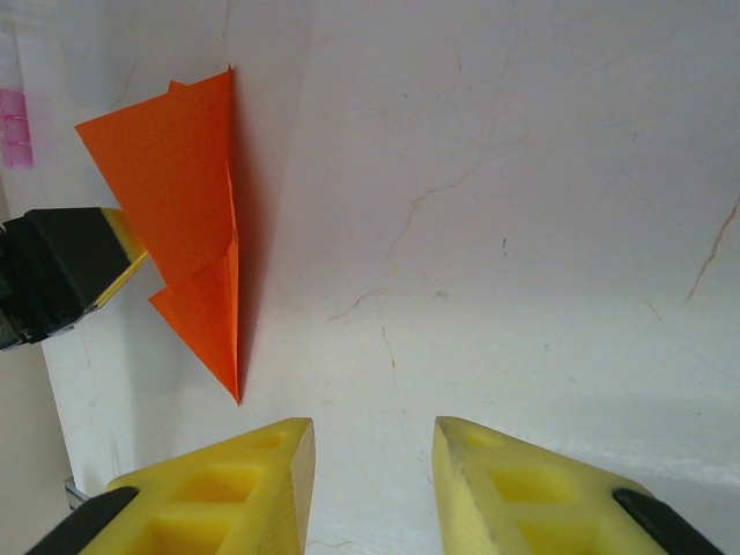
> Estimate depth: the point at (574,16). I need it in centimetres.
The camera sees the point at (574,16) at a depth of 14.3 centimetres.
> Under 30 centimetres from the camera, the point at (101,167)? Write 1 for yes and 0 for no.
1
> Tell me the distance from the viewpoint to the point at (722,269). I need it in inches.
In this image, the depth of the point at (722,269) is roughly 5.1 inches.
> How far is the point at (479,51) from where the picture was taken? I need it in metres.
In this image, the depth of the point at (479,51) is roughly 0.165 metres.
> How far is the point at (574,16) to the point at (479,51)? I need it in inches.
Going straight from the point at (574,16) to the point at (479,51) covers 1.3 inches.
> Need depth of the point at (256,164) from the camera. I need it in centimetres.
Looking through the camera, the point at (256,164) is about 26.0 centimetres away.
